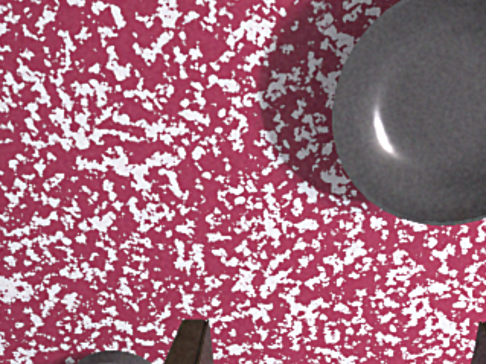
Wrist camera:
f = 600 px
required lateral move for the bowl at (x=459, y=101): Right.
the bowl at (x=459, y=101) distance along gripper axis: 11.6in.
